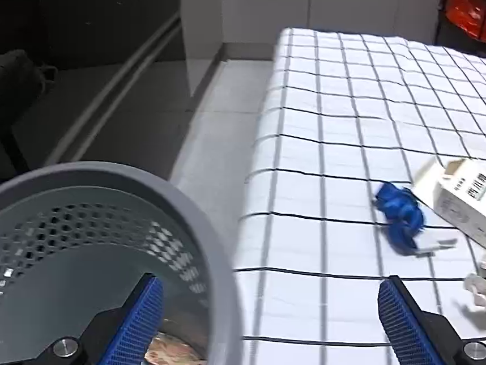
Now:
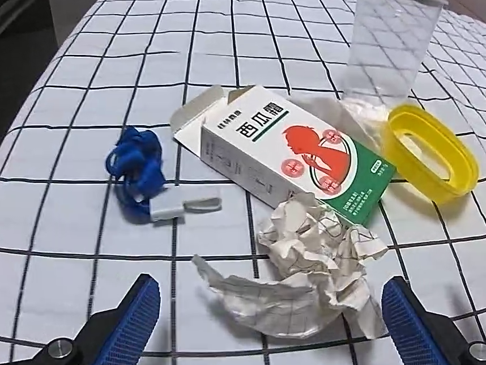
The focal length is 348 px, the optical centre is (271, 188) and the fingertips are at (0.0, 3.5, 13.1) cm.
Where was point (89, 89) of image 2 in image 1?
[322, 143]
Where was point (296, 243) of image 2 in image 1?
out of view
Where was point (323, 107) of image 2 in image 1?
out of view
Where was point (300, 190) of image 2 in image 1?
out of view
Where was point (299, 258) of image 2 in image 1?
out of view
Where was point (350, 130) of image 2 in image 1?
out of view
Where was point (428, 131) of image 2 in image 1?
out of view
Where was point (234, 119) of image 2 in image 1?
[462, 184]
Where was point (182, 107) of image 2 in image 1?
[414, 169]
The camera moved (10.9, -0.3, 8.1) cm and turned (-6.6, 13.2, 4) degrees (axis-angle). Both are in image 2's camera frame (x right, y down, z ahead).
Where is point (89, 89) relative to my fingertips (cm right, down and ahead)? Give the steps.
Match in image 1: (322, 143)
Lens distortion: too large to triangulate
Estimated depth ≈ 23.0 cm
Right of the camera ≈ -13.8 cm
Down from the camera ≈ -7.5 cm
From the fingertips = (right, down, depth) - fingertips = (-13.8, -7.5, 23.0) - (0.0, 3.5, 13.1) = (-13.8, -11.0, 9.9) cm
Between the fingers? no
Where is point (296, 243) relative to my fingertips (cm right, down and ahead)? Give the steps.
Match in image 1: out of view, so can't triangulate
Estimated depth ≈ 12.8 cm
Right of the camera = (x - centre x) · depth / focal length = (296 - 271) · 12.8 / 348 = 0.9 cm
Down from the camera = (y - centre y) · depth / focal length = (243 - 188) · 12.8 / 348 = 2.0 cm
From the fingertips = (right, down, depth) - fingertips = (0.9, 2.0, 12.8) - (0.0, 3.5, 13.1) = (0.9, -1.5, -0.3) cm
Between the fingers? maybe
